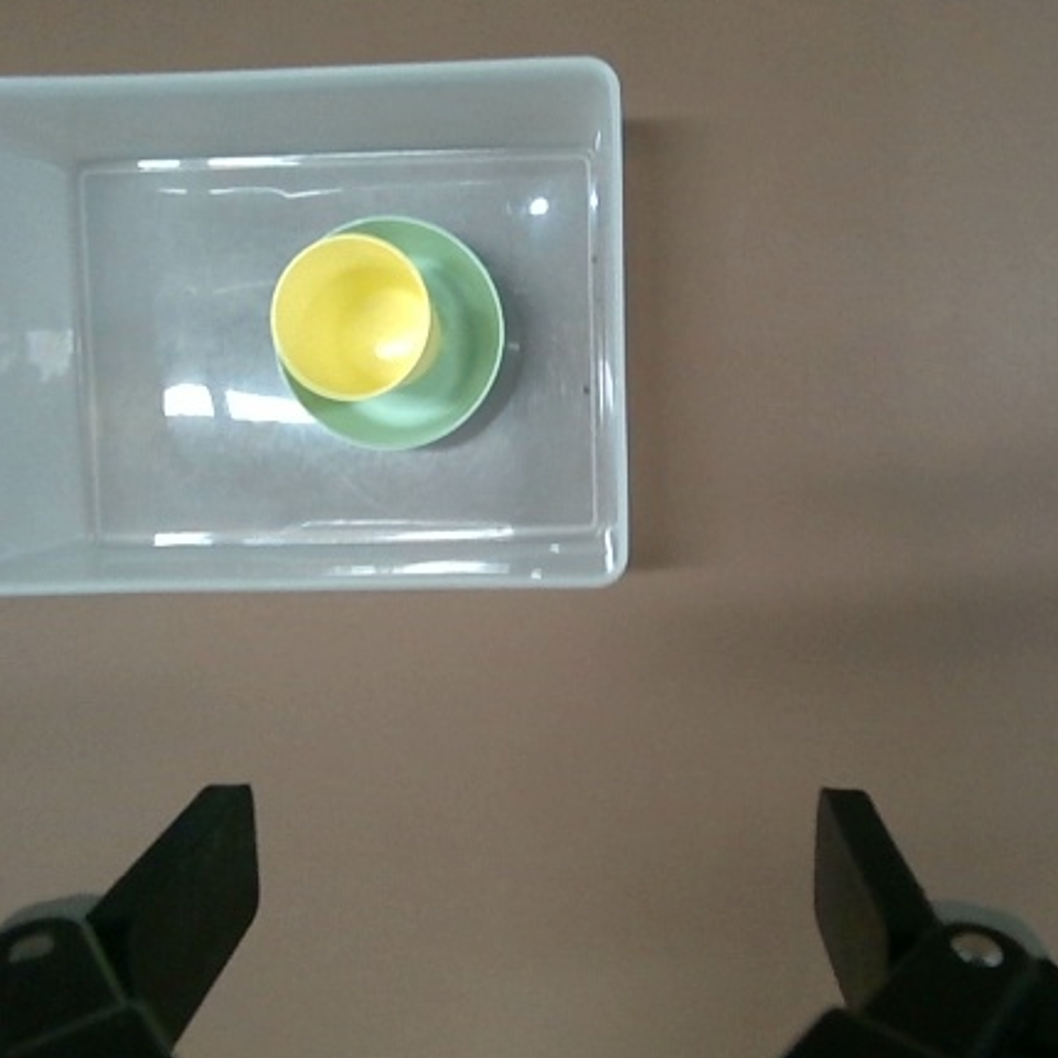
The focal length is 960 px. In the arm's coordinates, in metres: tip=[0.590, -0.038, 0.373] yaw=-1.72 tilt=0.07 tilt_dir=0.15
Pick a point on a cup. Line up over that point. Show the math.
Cup: pixel (355, 333)
Where the gripper would land: (593, 580)
Offset right in the picture ≈ -0.116 m
Offset up in the picture ≈ 0.134 m
Picture right, in the arm's axes = (cos(yaw), sin(yaw)) = (cos(-1.72), sin(-1.72)) = (-0.149, -0.989)
Picture up, in the arm's axes = (-sin(yaw), cos(yaw)) = (0.989, -0.149)
Move = offset right * picture right + offset up * picture up = -0.116 * (-0.149, -0.989) + 0.134 * (0.989, -0.149) = (0.150, 0.095) m
New position = tip + move = (0.590, -0.038) + (0.150, 0.095) = (0.740, 0.057) m
Length of the move = sqrt(0.150^2 + 0.095^2) = 0.178 m
Lined up to begin with (within 0.02 m)? 0.178 >= 0.02, so no
